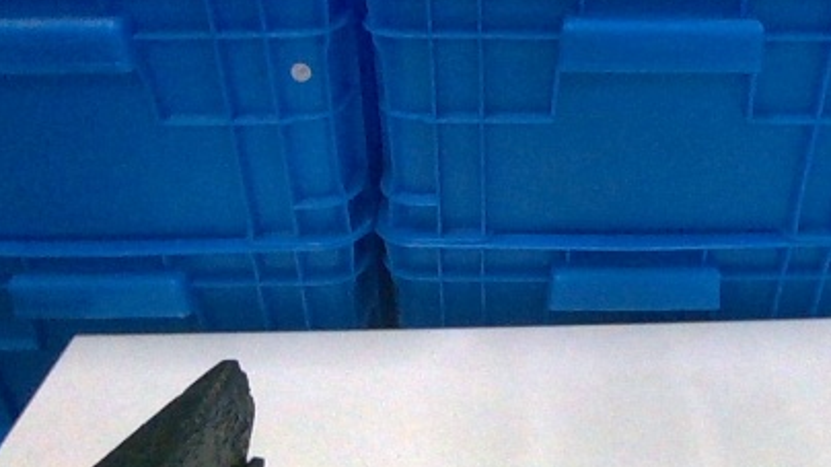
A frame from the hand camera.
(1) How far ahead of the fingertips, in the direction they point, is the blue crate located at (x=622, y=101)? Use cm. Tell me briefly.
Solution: 34.5 cm in the pointing direction.
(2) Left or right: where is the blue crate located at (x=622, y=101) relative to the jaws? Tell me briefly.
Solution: I'm going with right.
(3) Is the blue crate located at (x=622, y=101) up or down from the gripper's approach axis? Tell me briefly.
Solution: Move the gripper down.
